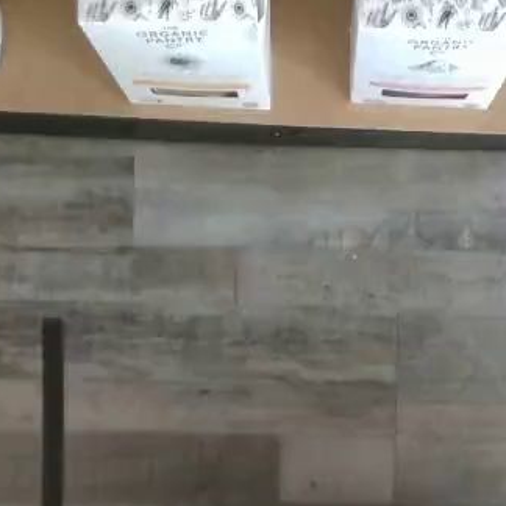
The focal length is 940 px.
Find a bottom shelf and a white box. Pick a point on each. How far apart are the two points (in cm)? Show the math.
Bottom shelf: at (311, 67), depth ≈ 81.1 cm
White box: at (174, 38), depth ≈ 65.3 cm
Gap in the image plane ≈ 9.4 cm
Depth gap = 81.1 − 65.3 = 15.8 cm
Distance = √(gap in the image plane² + depth gap²) = √(9.4² + 15.8²) = 18.4 cm
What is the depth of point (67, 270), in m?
0.872
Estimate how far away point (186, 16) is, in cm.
62.7
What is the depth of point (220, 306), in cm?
87.5
